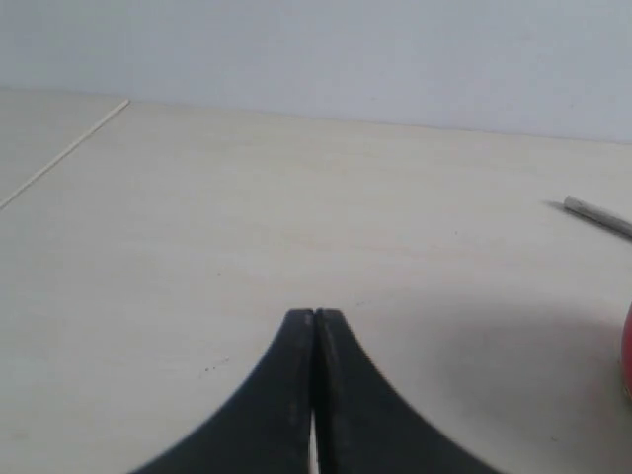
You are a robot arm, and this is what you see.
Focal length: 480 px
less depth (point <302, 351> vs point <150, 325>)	point <302, 351>
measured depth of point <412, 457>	61 millimeters
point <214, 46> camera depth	654 millimeters
